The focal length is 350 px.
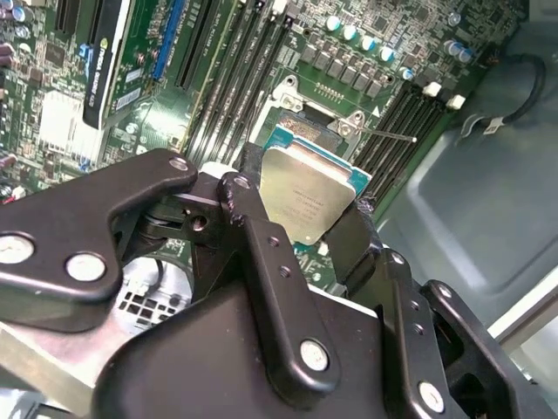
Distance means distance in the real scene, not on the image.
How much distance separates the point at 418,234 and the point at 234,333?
0.677 ft

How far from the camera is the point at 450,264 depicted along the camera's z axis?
20.3cm

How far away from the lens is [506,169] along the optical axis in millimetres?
196

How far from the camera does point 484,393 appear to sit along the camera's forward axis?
88 mm

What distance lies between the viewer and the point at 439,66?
23.7 centimetres

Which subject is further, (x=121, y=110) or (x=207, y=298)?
(x=121, y=110)

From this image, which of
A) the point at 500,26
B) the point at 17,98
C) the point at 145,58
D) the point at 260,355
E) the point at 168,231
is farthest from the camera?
the point at 17,98

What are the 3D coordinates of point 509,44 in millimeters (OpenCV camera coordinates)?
(154, -109, 227)

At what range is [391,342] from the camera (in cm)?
8.0

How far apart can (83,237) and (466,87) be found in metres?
0.264

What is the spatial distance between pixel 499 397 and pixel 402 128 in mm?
205

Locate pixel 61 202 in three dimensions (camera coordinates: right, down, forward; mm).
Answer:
(-43, -1, 69)

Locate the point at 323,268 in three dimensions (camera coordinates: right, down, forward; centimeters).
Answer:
(4.2, 5.7, 32.4)

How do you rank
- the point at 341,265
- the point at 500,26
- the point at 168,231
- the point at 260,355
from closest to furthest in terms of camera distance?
the point at 260,355 → the point at 168,231 → the point at 341,265 → the point at 500,26

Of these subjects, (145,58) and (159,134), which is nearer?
(145,58)

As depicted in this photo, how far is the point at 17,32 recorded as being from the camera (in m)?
0.227

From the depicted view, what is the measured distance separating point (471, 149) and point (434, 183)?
0.035 metres

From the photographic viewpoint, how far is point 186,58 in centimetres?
23.0

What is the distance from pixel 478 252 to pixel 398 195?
3.97 inches

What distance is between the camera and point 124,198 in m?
0.079

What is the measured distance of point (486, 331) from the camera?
0.102 meters

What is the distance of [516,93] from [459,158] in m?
0.051

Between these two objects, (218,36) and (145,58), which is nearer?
(145,58)
